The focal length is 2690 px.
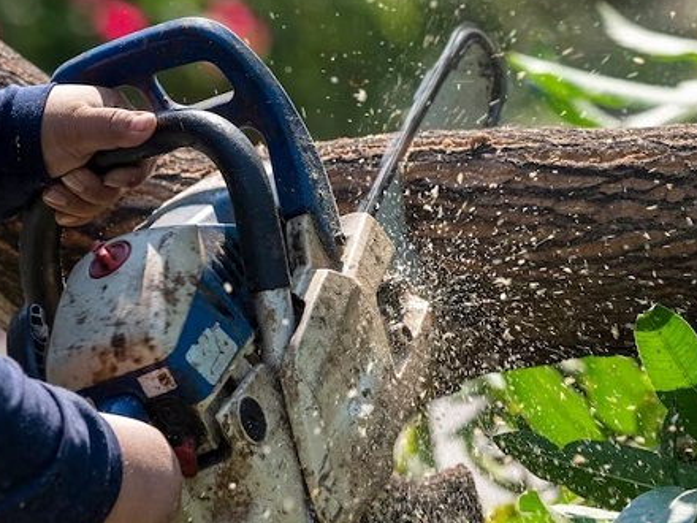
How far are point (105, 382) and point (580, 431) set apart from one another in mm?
1688

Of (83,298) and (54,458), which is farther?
(83,298)

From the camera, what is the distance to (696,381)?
4031mm

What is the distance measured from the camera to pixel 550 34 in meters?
9.65

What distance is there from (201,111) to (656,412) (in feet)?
5.30

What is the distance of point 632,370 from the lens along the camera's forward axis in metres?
4.98

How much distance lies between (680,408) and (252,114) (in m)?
0.82

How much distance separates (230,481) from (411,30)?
19.9 feet

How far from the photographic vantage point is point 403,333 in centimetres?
400

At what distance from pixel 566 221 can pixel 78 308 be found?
122 centimetres

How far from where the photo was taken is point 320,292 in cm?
353

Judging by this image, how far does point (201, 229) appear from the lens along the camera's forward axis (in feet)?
11.9

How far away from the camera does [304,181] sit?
12.3 ft

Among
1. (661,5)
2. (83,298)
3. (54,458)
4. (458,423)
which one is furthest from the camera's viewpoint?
(661,5)

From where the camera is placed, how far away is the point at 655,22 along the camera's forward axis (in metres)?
10.1

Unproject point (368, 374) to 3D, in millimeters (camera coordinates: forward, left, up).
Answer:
(3648, -27, -153)

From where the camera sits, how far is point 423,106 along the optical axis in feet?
15.5

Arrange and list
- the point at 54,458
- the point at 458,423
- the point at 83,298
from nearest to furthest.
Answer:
1. the point at 54,458
2. the point at 83,298
3. the point at 458,423

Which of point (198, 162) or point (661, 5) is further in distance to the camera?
point (661, 5)

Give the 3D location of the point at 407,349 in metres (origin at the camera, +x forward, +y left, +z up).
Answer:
(3.97, -0.09, -0.13)

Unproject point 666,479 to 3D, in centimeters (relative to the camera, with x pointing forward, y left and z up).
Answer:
(413, -49, -33)

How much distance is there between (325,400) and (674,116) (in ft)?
9.76

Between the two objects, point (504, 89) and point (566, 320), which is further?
point (504, 89)
